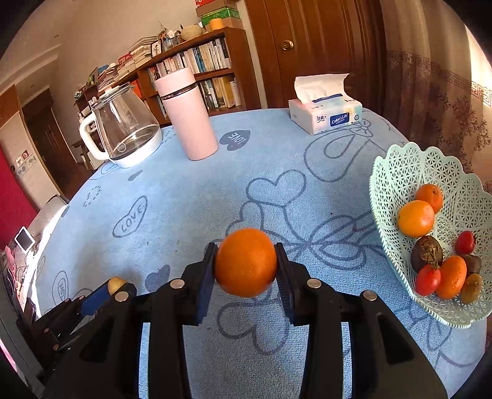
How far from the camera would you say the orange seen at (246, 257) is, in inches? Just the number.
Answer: 3.7
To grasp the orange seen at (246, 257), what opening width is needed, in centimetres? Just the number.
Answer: 3.4
